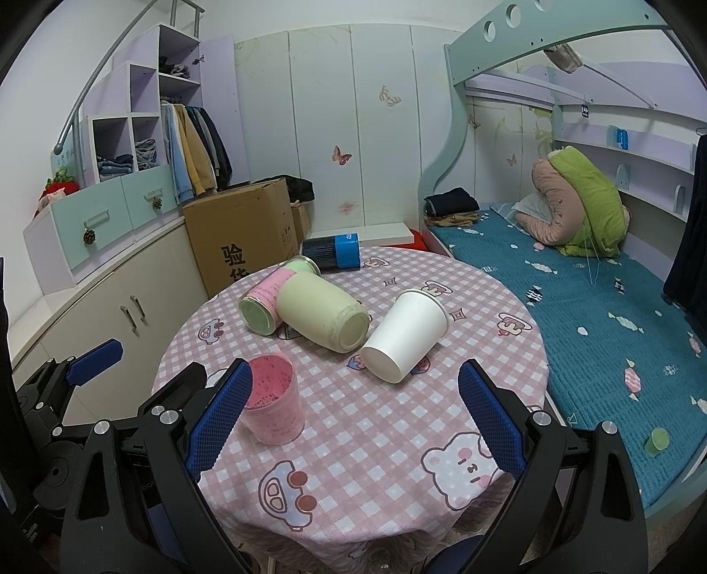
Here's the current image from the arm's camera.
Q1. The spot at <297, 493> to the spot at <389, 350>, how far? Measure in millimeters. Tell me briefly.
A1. approx 158 millimetres

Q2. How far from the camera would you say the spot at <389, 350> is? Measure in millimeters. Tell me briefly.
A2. It's about 253 millimetres away.

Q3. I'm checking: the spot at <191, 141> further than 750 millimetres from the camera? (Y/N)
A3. Y

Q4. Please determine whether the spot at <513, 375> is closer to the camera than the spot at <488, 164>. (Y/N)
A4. Y

